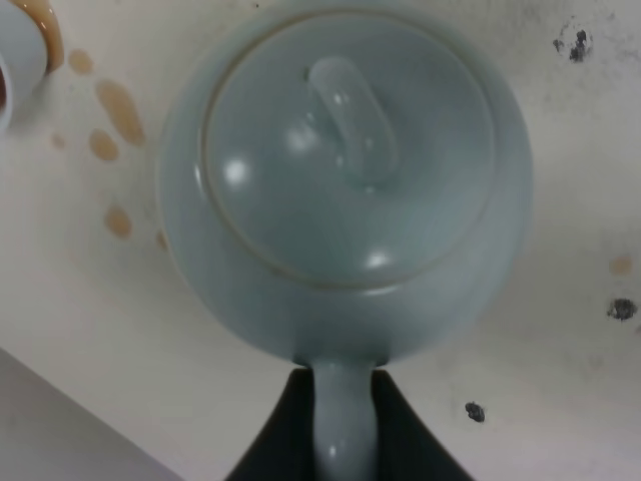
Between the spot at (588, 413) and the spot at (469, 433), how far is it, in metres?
~0.055 metres
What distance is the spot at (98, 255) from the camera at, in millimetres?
~305 millimetres
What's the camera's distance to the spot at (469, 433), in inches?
~11.3 inches
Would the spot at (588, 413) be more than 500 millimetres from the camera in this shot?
no
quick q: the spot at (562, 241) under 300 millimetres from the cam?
yes
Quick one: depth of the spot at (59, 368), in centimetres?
~36.9 centimetres
